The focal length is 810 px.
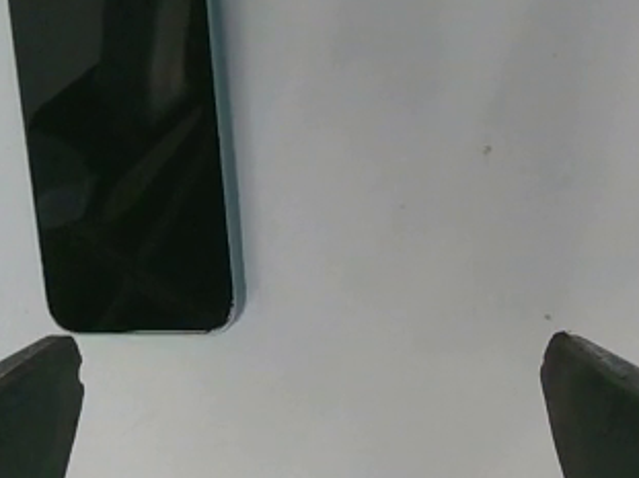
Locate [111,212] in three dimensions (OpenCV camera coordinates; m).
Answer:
(-0.070, -0.009, 0.273)

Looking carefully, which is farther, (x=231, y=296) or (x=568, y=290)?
(x=231, y=296)

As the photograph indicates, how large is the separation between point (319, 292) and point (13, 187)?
11.6 cm

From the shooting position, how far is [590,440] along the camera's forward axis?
0.411 ft

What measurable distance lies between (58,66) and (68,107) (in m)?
0.014

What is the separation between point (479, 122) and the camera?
0.244 meters

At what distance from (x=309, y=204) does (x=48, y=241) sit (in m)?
0.094

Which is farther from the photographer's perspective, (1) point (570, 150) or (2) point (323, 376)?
(2) point (323, 376)

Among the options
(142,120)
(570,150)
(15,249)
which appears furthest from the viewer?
(15,249)

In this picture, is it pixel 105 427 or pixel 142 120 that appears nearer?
pixel 142 120

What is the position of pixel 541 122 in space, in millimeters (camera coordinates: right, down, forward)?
(65, -35, 239)

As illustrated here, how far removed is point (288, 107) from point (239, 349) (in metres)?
0.082

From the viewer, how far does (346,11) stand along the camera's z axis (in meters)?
0.249

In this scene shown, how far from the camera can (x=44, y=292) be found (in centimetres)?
28.9

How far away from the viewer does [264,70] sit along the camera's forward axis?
0.258 m

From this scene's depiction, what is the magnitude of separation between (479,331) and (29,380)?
0.159 m

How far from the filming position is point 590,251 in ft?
0.790

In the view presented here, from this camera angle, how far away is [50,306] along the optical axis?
285mm

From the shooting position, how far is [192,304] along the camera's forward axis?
0.885 ft

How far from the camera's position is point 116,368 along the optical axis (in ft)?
0.938

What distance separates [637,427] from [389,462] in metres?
0.167

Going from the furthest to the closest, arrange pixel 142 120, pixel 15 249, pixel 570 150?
1. pixel 15 249
2. pixel 142 120
3. pixel 570 150

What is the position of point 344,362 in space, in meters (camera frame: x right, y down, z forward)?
(0.008, 0.040, 0.265)
